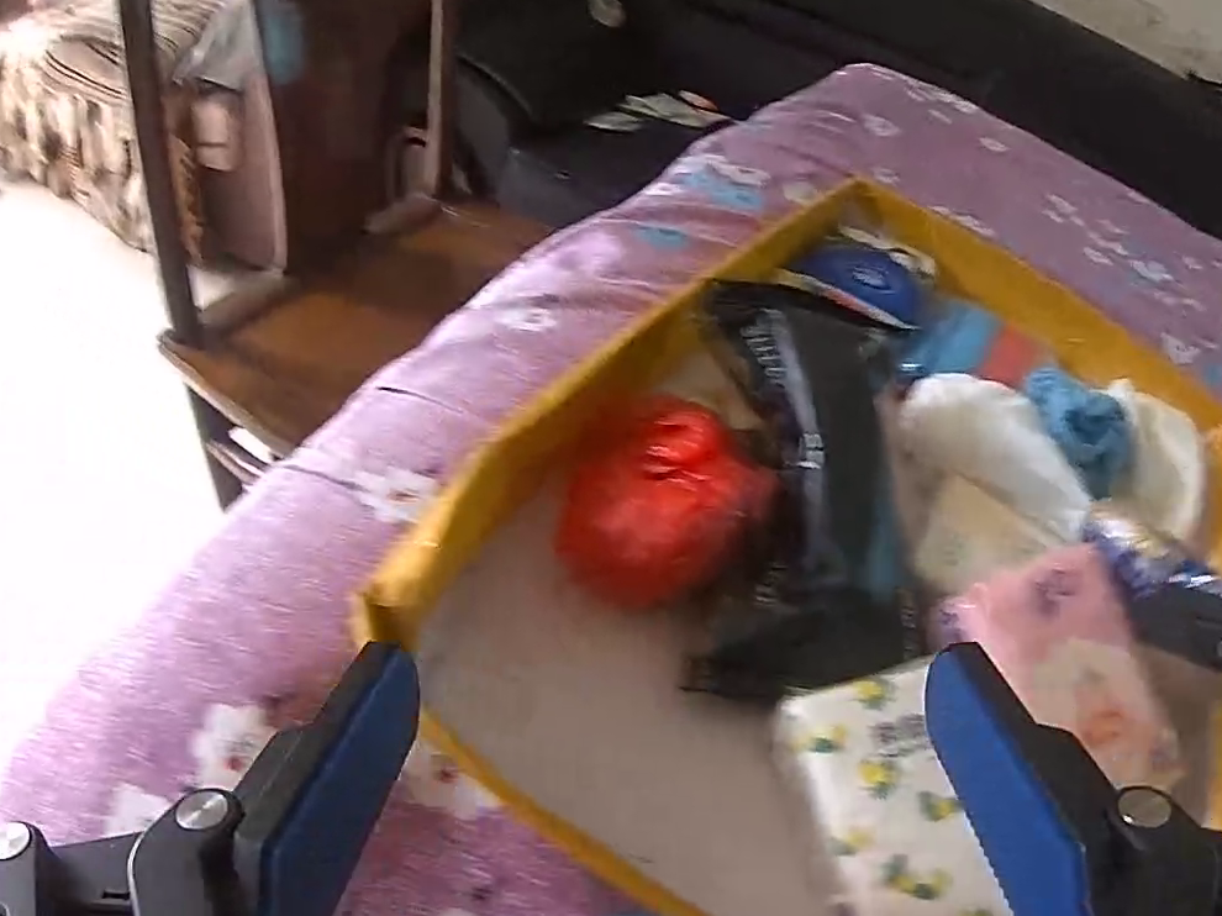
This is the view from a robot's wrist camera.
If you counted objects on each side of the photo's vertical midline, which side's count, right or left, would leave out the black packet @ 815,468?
left
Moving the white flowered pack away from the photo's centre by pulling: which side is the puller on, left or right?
right
